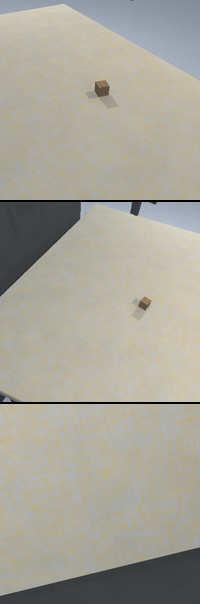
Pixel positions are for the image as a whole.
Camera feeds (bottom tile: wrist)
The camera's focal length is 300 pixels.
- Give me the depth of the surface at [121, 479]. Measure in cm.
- 41.8 centimetres
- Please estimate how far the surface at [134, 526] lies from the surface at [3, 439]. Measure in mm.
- 233 millimetres
